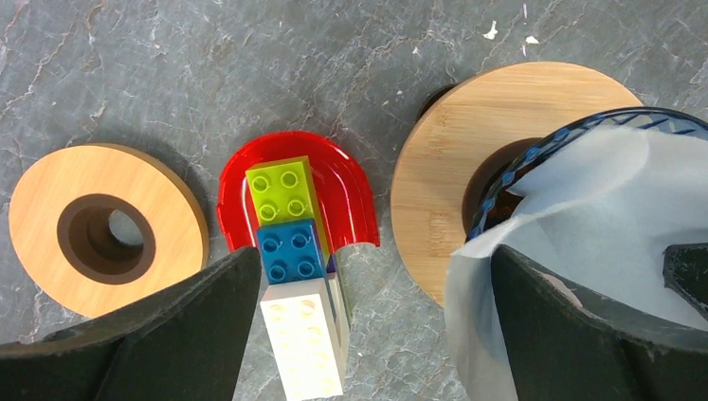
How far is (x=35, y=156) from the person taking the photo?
0.918 feet

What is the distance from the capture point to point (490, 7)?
0.774 feet

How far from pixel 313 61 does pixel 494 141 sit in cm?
13.6

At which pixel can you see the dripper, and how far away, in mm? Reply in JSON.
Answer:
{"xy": [445, 173], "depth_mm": 167}

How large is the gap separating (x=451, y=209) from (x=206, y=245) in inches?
6.71

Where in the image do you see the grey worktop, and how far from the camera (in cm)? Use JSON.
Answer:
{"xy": [256, 50], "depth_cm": 25.2}

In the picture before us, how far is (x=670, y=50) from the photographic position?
23.5 cm

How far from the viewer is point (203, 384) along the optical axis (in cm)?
10.2

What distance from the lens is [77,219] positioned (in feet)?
0.868

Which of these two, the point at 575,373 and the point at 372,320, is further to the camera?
the point at 372,320

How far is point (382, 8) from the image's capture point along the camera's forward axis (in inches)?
9.46

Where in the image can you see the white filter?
(588, 211)

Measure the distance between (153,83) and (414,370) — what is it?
26.9cm

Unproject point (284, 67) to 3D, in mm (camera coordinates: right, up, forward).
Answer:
(-42, 81, 254)

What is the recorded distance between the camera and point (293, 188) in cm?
22.5

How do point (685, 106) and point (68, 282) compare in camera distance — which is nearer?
point (685, 106)

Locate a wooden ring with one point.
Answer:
(108, 227)

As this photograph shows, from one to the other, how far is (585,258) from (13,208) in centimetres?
31.6

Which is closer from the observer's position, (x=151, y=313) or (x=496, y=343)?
(x=151, y=313)

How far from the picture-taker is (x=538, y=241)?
143 mm

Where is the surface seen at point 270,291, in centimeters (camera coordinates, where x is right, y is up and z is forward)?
(-4.4, -4.9, 22.2)
